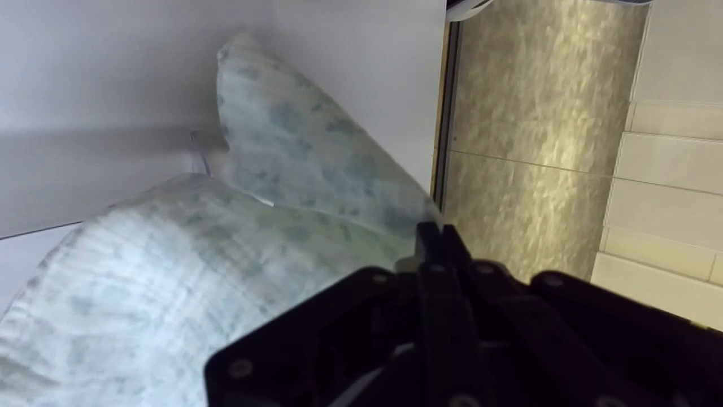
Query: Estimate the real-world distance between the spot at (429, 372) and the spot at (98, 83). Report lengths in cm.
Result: 58.5
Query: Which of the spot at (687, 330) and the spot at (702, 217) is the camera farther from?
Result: spot at (702, 217)
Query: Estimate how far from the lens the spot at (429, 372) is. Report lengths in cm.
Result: 7.6
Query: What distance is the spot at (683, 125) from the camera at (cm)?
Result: 395.1
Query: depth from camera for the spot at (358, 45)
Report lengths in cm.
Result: 77.7
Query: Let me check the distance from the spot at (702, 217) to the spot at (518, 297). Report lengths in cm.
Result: 501.0
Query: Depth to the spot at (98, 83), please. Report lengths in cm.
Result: 51.5
